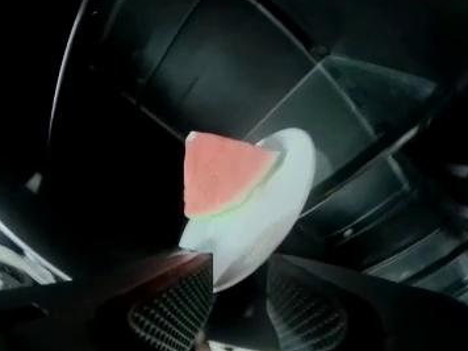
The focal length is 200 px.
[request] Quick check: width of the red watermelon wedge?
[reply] Around 6.1 centimeters
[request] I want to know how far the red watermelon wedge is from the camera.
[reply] Around 14.9 centimeters
